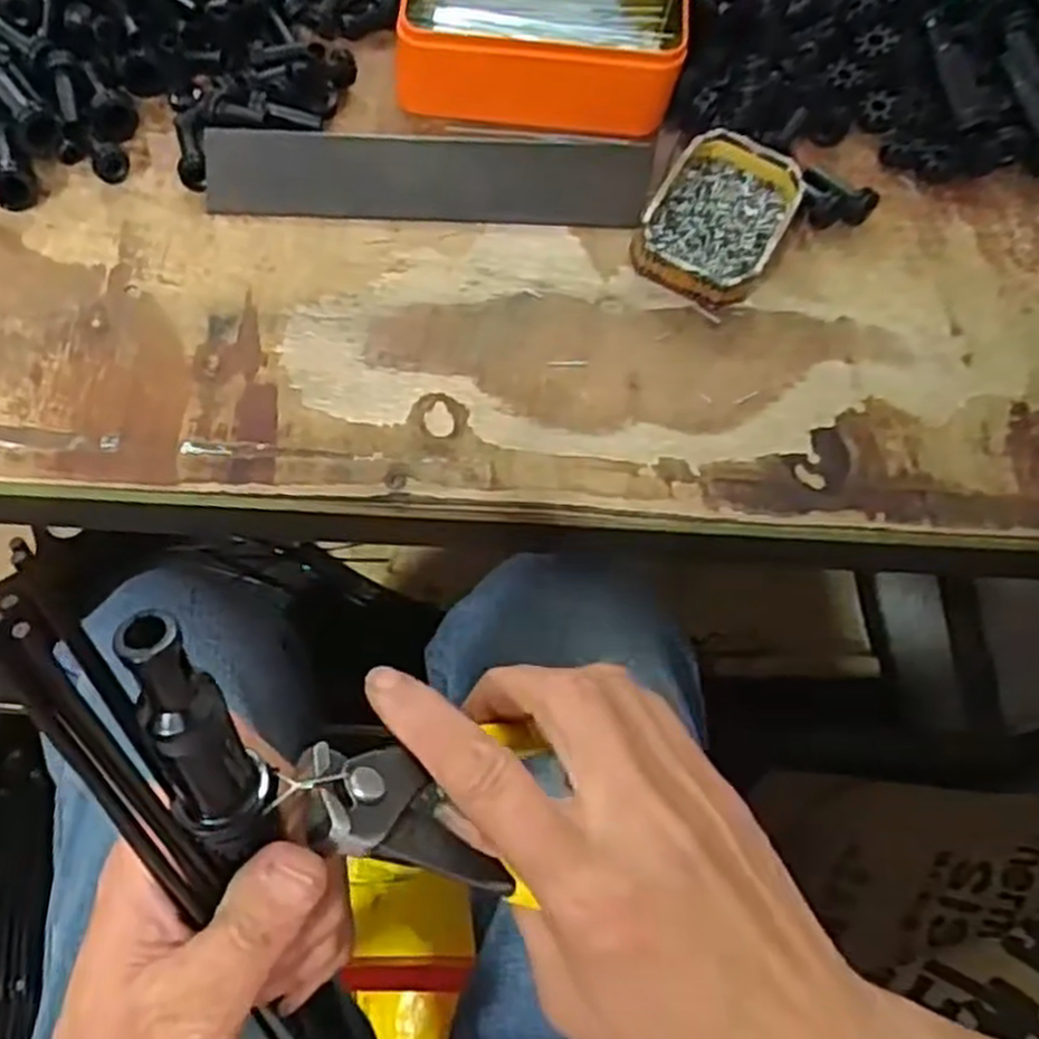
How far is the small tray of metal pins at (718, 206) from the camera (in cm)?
43.5
